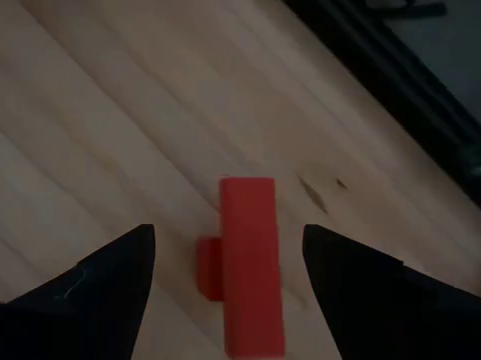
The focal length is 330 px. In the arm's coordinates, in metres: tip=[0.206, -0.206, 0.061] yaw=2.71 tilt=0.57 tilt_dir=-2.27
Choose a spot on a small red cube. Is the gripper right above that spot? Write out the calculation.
Small red cube: pixel (207, 269)
Spot straight below the gripper: (202, 238)
Gap right in the image ≈ 0.000 m
Gap up in the image ≈ -0.015 m
Image right, in the arm's axes = (cos(yaw), sin(yaw)) = (cos(2.71), sin(2.71)) = (-0.908, 0.418)
Image up, in the arm's axes = (-sin(yaw), cos(yaw)) = (-0.418, -0.908)
Move = gap right × image right + gap up × image up = 0.000 × (-0.908, 0.418) + (-0.015) × (-0.418, -0.908) = (0.006, 0.014) m
Target = tip + move = (0.206, -0.206) + (0.006, 0.014) = (0.212, -0.192) m
Distance to move = √(0.006² + 0.014²) = 0.015 m
Lined up (within 0.02 m)? 0.015 < 0.02, so yes
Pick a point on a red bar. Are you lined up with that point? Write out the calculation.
Red bar: pixel (250, 262)
Spot straight below the gripper: (202, 238)
Gap right in the image ≈ 0.015 m
Gap up in the image ≈ -0.011 m
Image right, in the arm's axes = (cos(yaw), sin(yaw)) = (cos(2.71), sin(2.71)) = (-0.908, 0.418)
Image up, in the arm's axes = (-sin(yaw), cos(yaw)) = (-0.418, -0.908)
Move = gap right × image right + gap up × image up = 0.015 × (-0.908, 0.418) + (-0.011) × (-0.418, -0.908) = (-0.009, 0.016) m
Target = tip + move = (0.206, -0.206) + (-0.009, 0.016) = (0.197, -0.190) m
Distance to move = √((-0.009)² + 0.016²) = 0.018 m
Lined up (within 0.02 m)? 0.018 < 0.02, so yes
